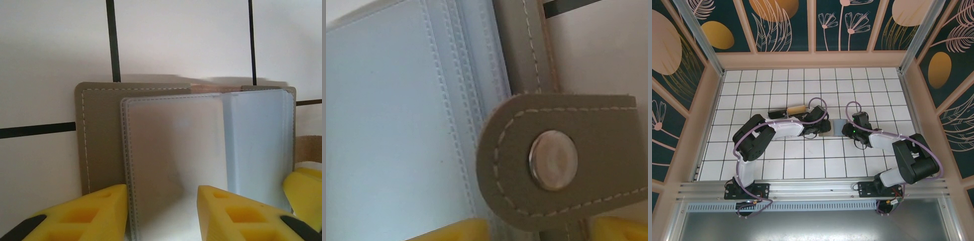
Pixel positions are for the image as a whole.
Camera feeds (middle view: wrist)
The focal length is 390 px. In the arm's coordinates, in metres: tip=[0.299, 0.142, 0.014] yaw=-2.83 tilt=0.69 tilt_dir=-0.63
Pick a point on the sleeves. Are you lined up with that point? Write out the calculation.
Sleeves: at (366, 109)
Going straight down, the gripper lands at: (542, 237)
Error right in the picture ≈ -0.051 m
Error up in the picture ≈ 0.032 m
Picture right, in the arm's axes = (cos(yaw), sin(yaw)) = (cos(-2.83), sin(-2.83)) = (-0.952, -0.307)
Picture up, in the arm's axes = (-sin(yaw), cos(yaw)) = (0.307, -0.952)
Move = error right × picture right + error up × picture up = -0.051 × (-0.952, -0.307) + 0.032 × (0.307, -0.952) = (0.058, -0.015) m
Goal = tip + move = (0.299, 0.142) + (0.058, -0.015) = (0.357, 0.127) m
Length of the move = √(0.058² + (-0.015)²) = 0.060 m
Lined up (within 0.02 m)? 0.060 ≥ 0.02, so no
